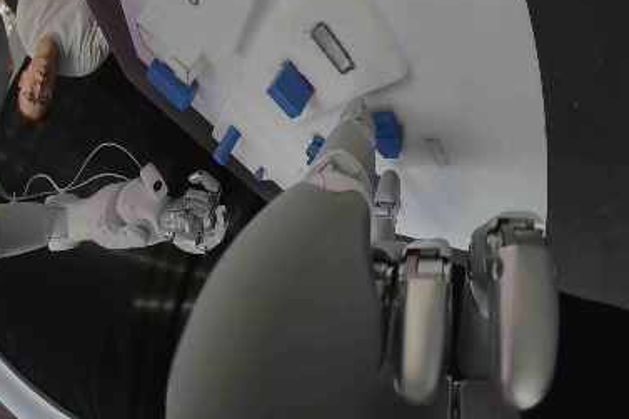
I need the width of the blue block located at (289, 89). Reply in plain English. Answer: To grasp the blue block located at (289, 89), the gripper must open about 2.2 centimeters.
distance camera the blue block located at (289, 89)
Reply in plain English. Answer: The distance from the camera to the blue block located at (289, 89) is 12.3 centimeters.
